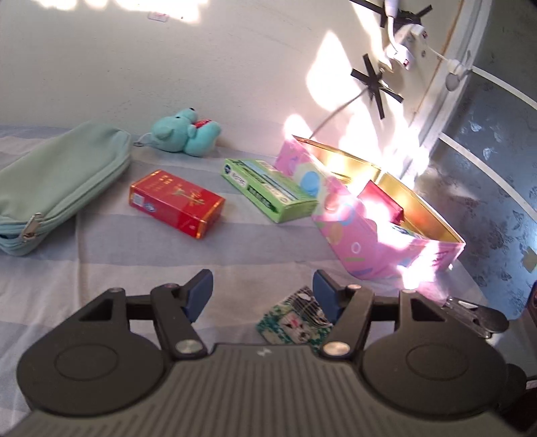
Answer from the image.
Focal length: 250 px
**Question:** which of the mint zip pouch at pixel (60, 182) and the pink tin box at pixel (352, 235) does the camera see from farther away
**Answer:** the pink tin box

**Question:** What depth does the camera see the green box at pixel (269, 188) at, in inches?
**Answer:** It's about 12.6 inches away.

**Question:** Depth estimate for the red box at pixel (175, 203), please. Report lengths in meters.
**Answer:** 0.231 meters, roughly.

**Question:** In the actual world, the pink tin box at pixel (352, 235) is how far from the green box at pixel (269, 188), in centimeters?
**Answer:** ~12.0 centimeters

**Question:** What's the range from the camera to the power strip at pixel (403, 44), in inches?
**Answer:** 16.6 inches from the camera.

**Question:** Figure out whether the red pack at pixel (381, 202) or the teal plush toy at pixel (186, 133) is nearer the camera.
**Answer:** The closer one is the teal plush toy.

